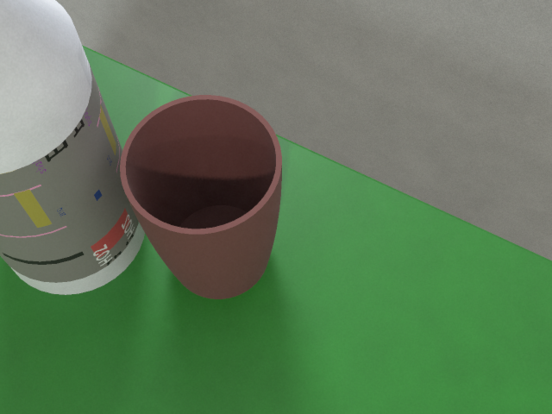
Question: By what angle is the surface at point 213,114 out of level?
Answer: 89°

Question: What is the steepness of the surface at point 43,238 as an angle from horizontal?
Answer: 90°

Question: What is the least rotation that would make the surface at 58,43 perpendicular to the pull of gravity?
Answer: 60°

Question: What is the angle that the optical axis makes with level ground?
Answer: 63°

